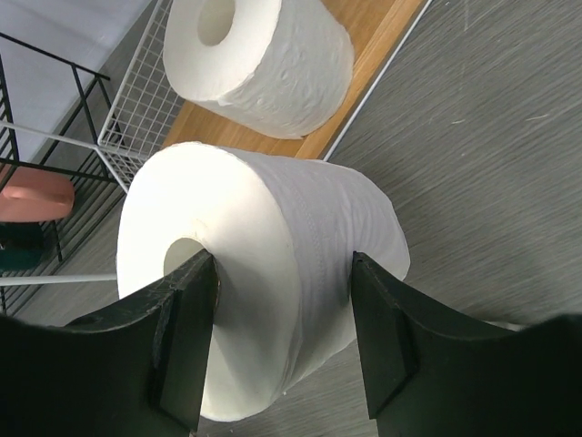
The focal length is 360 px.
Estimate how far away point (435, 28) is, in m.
0.268
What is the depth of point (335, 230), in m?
0.134
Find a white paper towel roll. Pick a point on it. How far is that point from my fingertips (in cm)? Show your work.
Where the fingertips would meet: pixel (285, 261), depth ~ 14.9 cm
White paper towel roll: pixel (282, 222), depth ~ 11.4 cm
Ahead = object depth - fingertip depth = 11.4 - 14.9 = -3.5 cm
Right of the fingertips ~ 0.0 cm
Down from the fingertips ~ -1.7 cm
Distance = sqrt(ahead**2 + right**2 + down**2) = sqrt((-3.5)**2 + 0.0**2 + (-1.7)**2) = 3.9 cm
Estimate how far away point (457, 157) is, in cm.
25.3
